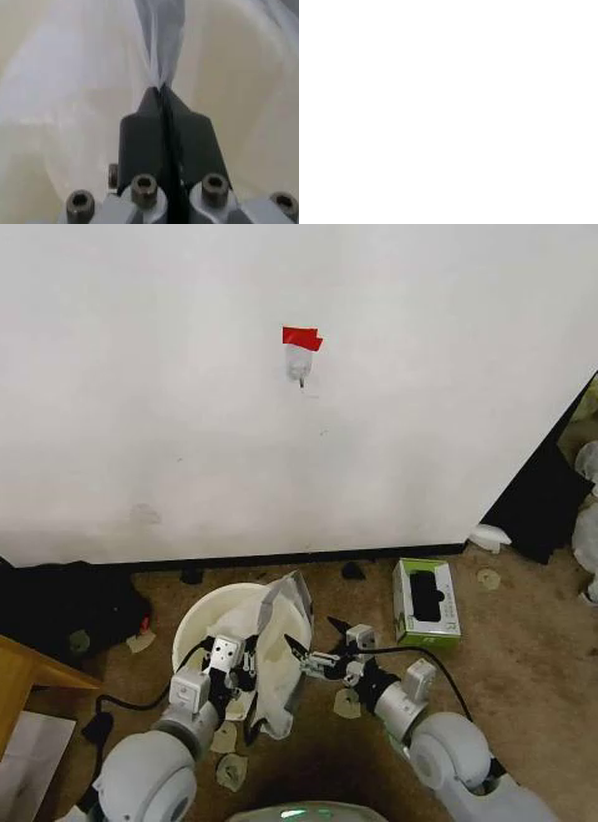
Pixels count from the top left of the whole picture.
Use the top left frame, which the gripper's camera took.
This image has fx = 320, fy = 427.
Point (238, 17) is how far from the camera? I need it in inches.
Roughly 8.3 in.
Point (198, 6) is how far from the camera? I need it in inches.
Roughly 8.6 in.
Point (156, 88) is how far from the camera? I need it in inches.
Roughly 5.7 in.
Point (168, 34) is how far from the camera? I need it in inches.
Roughly 6.1 in.
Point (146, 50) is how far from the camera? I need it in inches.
Roughly 6.2 in.
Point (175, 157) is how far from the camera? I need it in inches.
Roughly 4.2 in.
